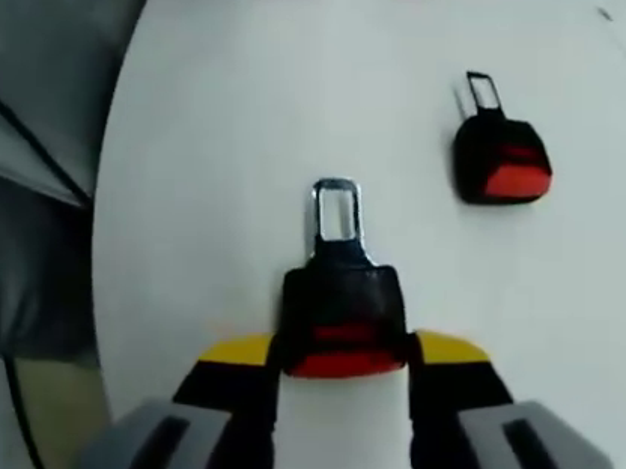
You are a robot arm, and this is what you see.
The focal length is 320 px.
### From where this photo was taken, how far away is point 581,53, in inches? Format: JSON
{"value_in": 7.7}

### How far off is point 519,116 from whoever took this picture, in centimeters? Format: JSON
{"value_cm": 17.0}

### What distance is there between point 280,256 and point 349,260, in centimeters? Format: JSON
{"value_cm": 3.4}

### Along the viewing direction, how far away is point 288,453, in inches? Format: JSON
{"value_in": 4.9}

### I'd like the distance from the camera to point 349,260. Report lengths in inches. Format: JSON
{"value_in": 5.1}

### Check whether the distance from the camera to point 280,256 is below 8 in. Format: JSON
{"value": true}

